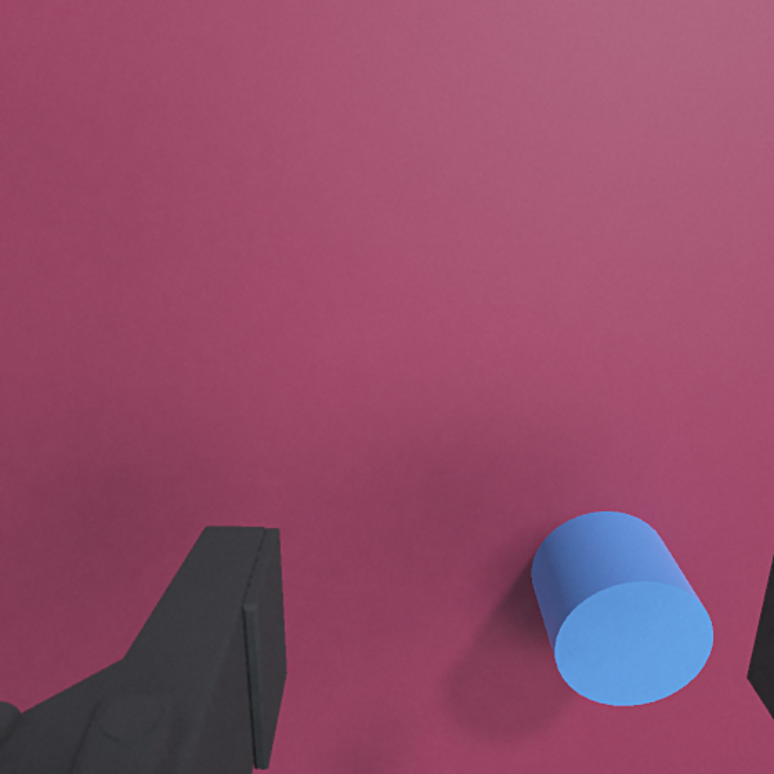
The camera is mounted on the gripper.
the cylinder located at (619, 610) vertical offset from gripper line, tool frame - down: 0.034 meters
planar end effector move to point (170, 324) - left: 0.066 meters, up: 0.021 meters
the cylinder located at (619, 610) lateral side relative to the gripper - right
